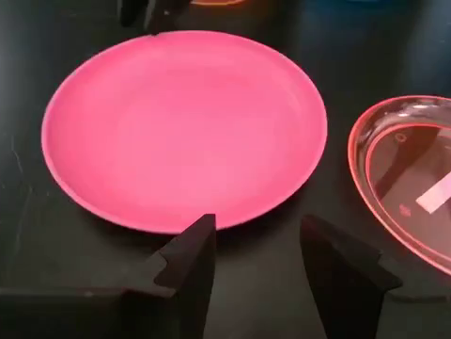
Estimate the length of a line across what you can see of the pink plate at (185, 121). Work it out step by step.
Real span ≈ 18.0 cm
Edges: (42, 146), (325, 117)
Apparent span = √((325 - 42)² + (146 - 117)²) = 284 px
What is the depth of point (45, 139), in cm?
18.5
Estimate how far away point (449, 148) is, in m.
0.239
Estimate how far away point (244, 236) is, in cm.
19.0
